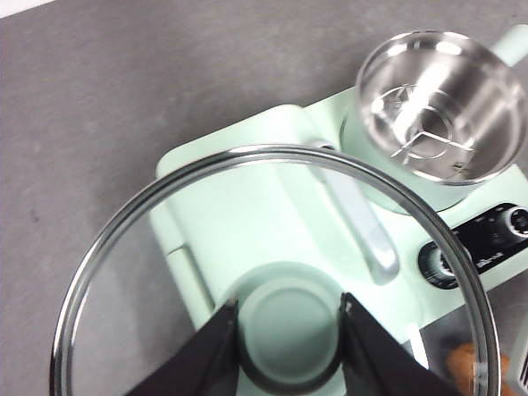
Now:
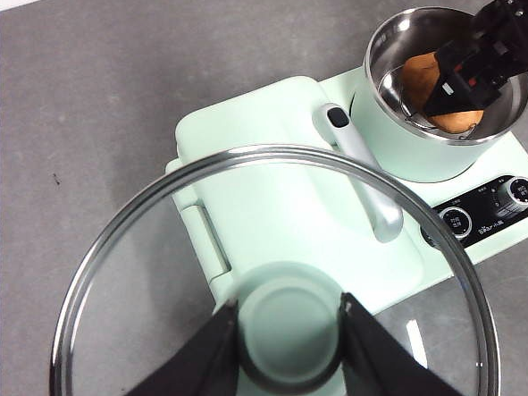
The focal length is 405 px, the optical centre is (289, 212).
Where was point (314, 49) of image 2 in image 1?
[301, 64]
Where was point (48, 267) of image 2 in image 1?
[29, 313]
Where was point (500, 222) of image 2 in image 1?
[499, 253]
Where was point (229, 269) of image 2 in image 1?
hidden
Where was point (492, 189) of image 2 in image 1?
[491, 219]
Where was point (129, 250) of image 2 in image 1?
[114, 291]
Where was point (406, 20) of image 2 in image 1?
[400, 44]
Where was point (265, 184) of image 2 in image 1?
[254, 226]
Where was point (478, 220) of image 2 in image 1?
[477, 252]
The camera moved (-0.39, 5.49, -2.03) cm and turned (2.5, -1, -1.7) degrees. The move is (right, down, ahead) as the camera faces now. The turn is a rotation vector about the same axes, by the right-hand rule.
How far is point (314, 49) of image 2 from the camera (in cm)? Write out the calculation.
Match in image 1: (301, 64)
Lens distortion: small
With the camera's turn undone = (301, 64) rotated by (-2.5, 1, 1.7) degrees = (312, 84)
Shift in y = 84 - 49 = 35 px
Pixels from centre = 84 - 212 = -128 px
Depth = (focal length × move down - pixels from centre × move ahead) / shift = (405 × 5.49 - (-128) × (-2.03)) / 35 = (2223.45 - 259.84) / 35 = 1963.61 / 35 = 56.1 cm
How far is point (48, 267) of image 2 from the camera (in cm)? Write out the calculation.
Match in image 1: (29, 313)
Lens distortion: small
With the camera's turn undone = (29, 313) rotated by (-2.5, 1, 1.7) degrees = (33, 323)
Shift in y = 323 - 267 = 56 px
Pixels from centre = 323 - 212 = 111 px
Depth = (focal length × move down - pixels from centre × move ahead) / shift = (405 × 5.49 - 111 × (-2.03)) / 56 = (2223.45 - (-225.33)) / 56 = 2448.78 / 56 = 43.7 cm
